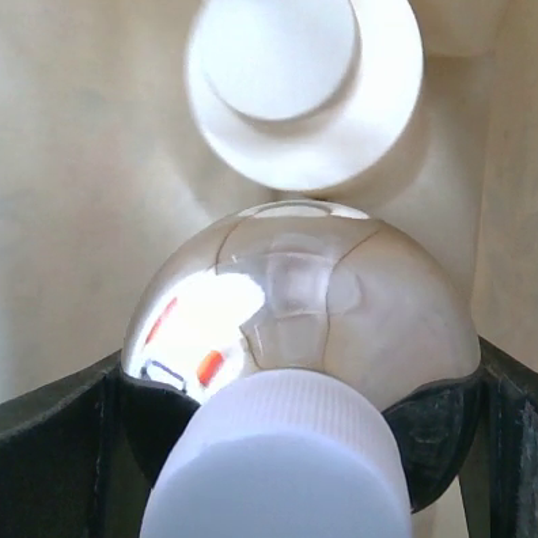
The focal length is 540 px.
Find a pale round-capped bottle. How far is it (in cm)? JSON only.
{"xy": [303, 63], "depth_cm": 12.7}
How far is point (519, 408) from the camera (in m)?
0.092
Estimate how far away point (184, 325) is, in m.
0.095
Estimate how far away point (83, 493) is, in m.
0.087
